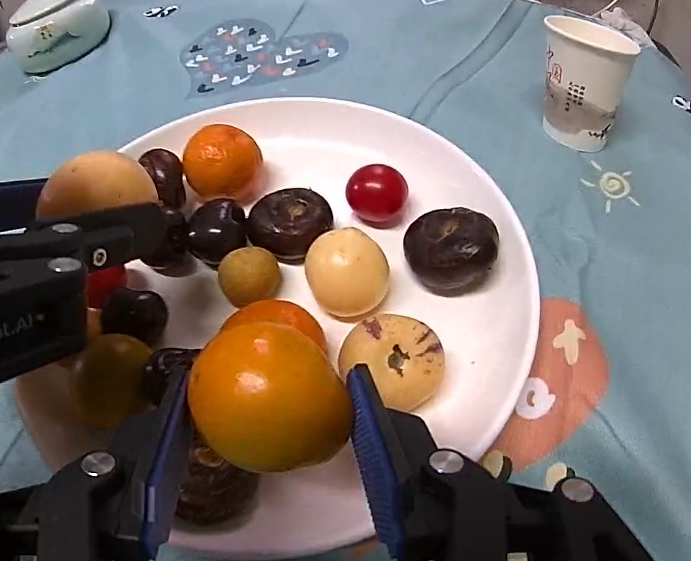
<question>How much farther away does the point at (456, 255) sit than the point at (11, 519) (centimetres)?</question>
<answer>Approximately 14.4cm.</answer>
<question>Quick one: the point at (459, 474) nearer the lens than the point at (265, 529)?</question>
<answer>Yes</answer>
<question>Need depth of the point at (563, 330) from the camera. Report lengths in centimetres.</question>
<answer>About 19.0cm from the camera.</answer>
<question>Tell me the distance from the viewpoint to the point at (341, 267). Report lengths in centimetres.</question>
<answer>Roughly 19.3cm.</answer>
